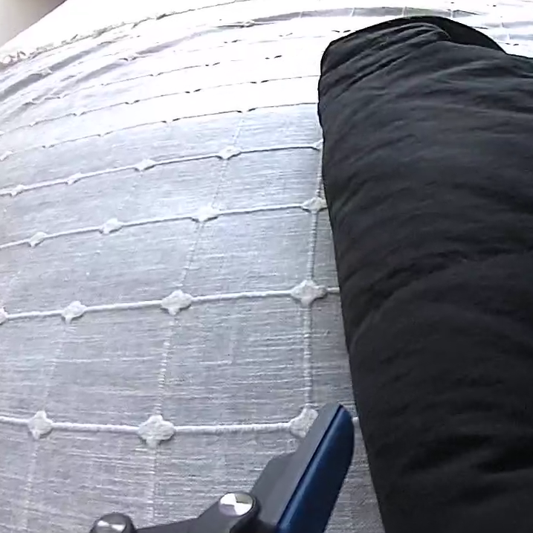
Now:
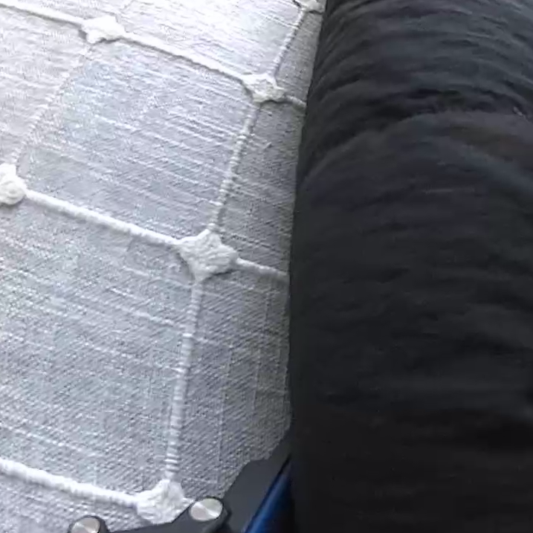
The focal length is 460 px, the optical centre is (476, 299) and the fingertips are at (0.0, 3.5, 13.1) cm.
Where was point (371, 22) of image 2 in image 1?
[354, 218]
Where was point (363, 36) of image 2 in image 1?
[352, 234]
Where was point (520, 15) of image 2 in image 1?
[454, 163]
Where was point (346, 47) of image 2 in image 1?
[344, 244]
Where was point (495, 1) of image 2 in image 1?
[433, 161]
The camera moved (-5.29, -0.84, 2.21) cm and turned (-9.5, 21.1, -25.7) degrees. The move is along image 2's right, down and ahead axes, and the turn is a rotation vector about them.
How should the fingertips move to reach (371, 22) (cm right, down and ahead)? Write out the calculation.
Same point in image 1: (354, 218)
Lens distortion: large, but it has little effect on this depth
Corrected for the turn = (354, 218) rotated by (9.5, -21.1, 25.7) degrees = (218, 16)
Disparity in x = 218 − 371 = -153 px
Pixels from centre = 218 − 476 = -258 px
Depth = (focal length × move right − pixels from centre × move ahead) / disparity = (460 × (-5.29) − (-258) × 2.21) / (-153) = (-2433.4 − (-570.18)) / (-153) = -1863.22 / (-153) = 12.2 cm
Right of the camera ≈ -3.3 cm
Down from the camera ≈ -8.6 cm
Offset = (right, down, depth) − fingertips = (-3.3, -8.6, 12.2) − (0.0, 3.5, 13.1) = (-3.3, -12.1, -0.9) cm
If I closed now, would that point be between the fingertips? no
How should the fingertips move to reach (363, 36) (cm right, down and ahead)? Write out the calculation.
Same point in image 1: (352, 234)
Lens distortion: large, but it has little effect on this depth
Corrected for the turn = (352, 234) rotated by (9.5, -21.1, 25.7) degrees = (207, 33)
Disparity in x = 207 − 363 = -156 px
Pixels from centre = 207 − 476 = -269 px
Depth = (focal length × move right − pixels from centre × move ahead) / disparity = (460 × (-5.29) − (-269) × 2.21) / (-156) = (-2433.4 − (-594.49)) / (-156) = -1838.91 / (-156) = 11.8 cm
Right of the camera ≈ -3.4 cm
Down from the camera ≈ -7.8 cm
Offset = (right, down, depth) − fingertips = (-3.4, -7.8, 11.8) − (0.0, 3.5, 13.1) = (-3.4, -11.3, -1.3) cm
If I closed now, would that point be between the fingertips? no
